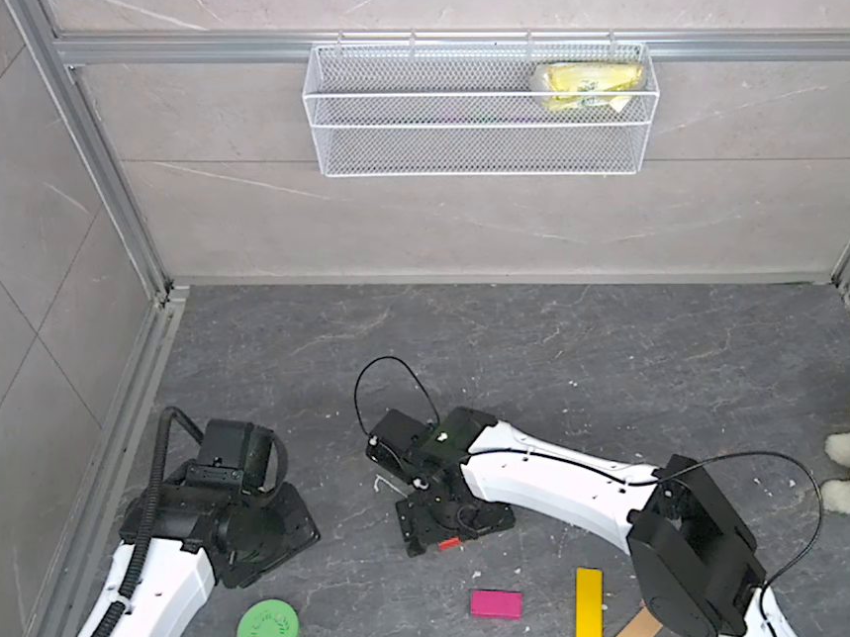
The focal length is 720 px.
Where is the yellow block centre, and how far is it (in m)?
(588, 613), 0.861 m
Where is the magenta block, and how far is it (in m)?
(495, 605), 0.881 m
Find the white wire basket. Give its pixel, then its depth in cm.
(533, 114), 90.8 cm
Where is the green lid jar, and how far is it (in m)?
(267, 631), 0.818 m
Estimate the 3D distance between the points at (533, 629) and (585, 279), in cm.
61.7
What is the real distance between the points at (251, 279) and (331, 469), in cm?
43.2
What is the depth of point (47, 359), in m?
0.96
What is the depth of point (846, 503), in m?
0.95
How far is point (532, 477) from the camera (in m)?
0.63
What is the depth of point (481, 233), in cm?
119.6
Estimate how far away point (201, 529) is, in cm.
54.2
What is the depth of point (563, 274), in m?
1.26
